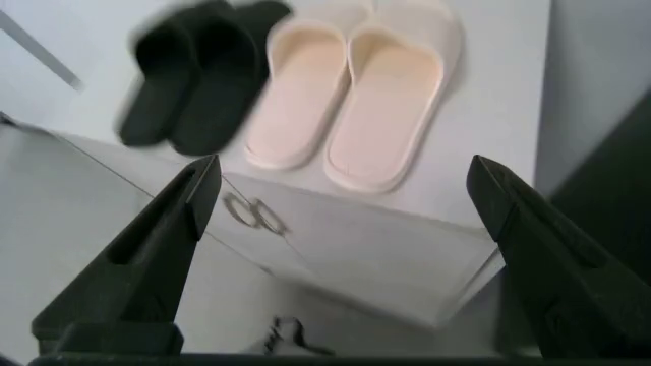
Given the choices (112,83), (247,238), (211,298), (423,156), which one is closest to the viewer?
(423,156)

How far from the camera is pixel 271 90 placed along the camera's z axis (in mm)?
392

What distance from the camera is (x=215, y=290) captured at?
3.890 ft

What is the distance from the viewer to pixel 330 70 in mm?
394

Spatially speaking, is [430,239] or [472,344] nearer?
[430,239]

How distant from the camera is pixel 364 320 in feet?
3.41

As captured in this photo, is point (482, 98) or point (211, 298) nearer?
point (482, 98)

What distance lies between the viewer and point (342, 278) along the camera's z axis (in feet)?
2.37

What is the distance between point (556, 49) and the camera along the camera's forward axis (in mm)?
459

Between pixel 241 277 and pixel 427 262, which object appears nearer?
pixel 427 262

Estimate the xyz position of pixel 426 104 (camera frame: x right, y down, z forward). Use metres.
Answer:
(0.108, -0.081, 0.345)

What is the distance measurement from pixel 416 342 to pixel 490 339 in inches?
8.26

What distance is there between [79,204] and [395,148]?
1648 mm

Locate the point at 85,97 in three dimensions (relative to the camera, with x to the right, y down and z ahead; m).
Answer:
(-0.325, -0.116, 0.451)

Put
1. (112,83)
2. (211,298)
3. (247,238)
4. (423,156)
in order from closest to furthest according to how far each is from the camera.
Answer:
(423,156), (112,83), (247,238), (211,298)

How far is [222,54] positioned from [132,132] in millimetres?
143

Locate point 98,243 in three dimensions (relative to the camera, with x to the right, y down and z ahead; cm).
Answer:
(-93.8, 25.9, 137.5)

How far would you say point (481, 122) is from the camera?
324mm

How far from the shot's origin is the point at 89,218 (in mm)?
1442

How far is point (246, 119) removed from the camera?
379 millimetres

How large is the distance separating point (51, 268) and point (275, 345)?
3.509ft

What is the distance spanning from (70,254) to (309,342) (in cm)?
110.0

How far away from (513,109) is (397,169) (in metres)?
0.13
